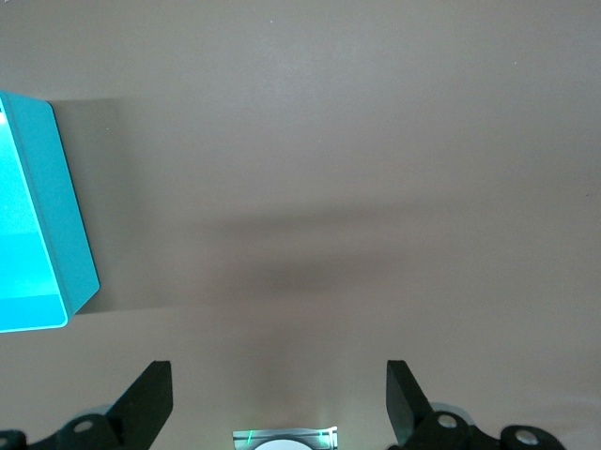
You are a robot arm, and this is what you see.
Camera-to-pixel (x=225, y=100) range, in centimeters? Answer: 51.9cm.
What depth does the camera see the teal bin at (x=42, y=225) at, in centimeters? Answer: 46.8cm.
please estimate depth for pixel (x=10, y=223)
[centimeters] Answer: 56.6cm.
What's the camera's distance to pixel (x=285, y=112), in centimeters? Answer: 52.3cm.
Can you tell how far pixel (x=219, y=250) is from the camera, in centimeters? Answer: 58.3cm.
need distance pixel (x=285, y=112) to the teal bin at (x=42, y=225)
[centimeters] Answer: 35.7cm.
